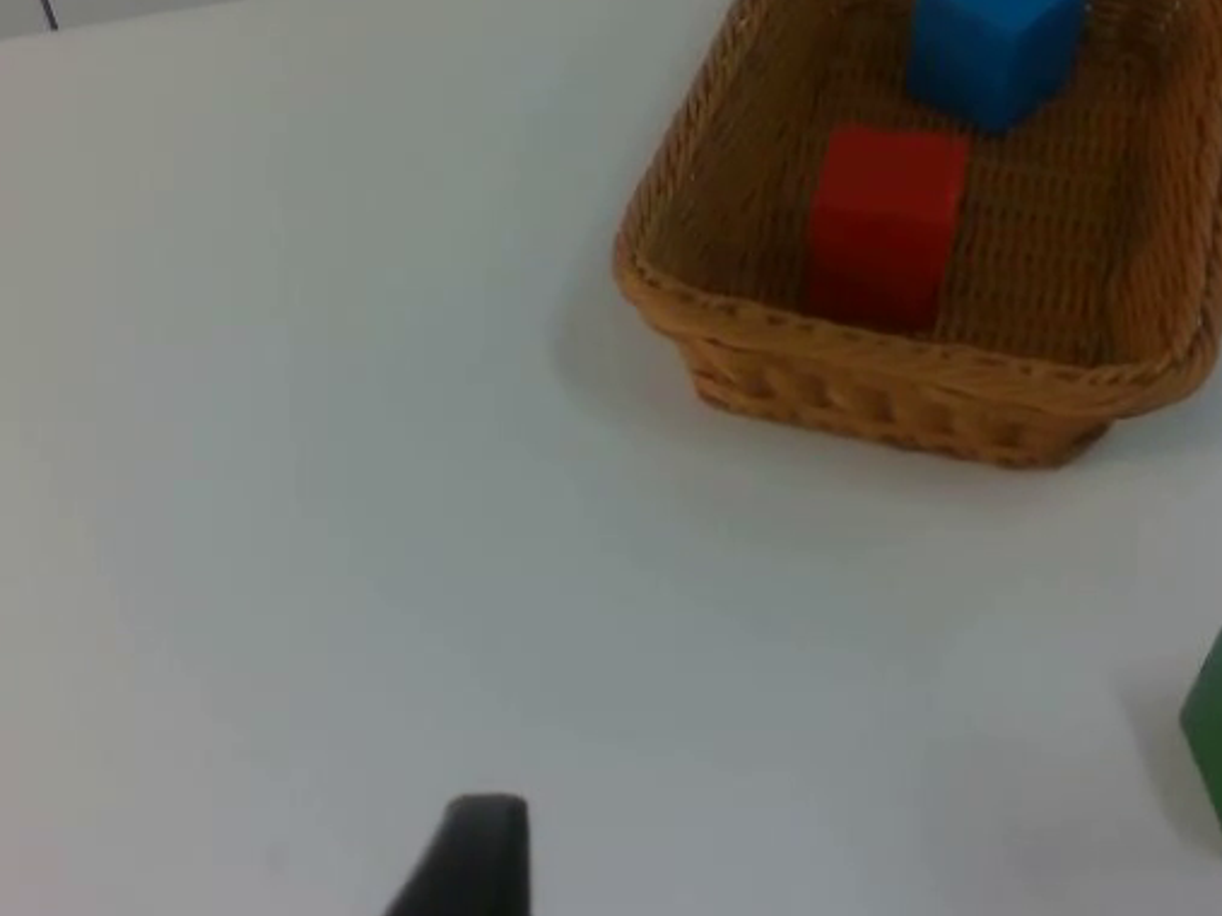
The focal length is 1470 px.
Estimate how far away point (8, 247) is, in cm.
61.8
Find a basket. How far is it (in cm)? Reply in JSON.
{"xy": [1102, 213], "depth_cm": 58.3}
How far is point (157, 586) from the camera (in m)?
0.500
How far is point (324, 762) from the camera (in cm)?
45.4
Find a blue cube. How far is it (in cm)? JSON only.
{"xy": [1001, 13], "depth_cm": 58.2}
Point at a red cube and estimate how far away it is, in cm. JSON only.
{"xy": [888, 189], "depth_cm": 51.6}
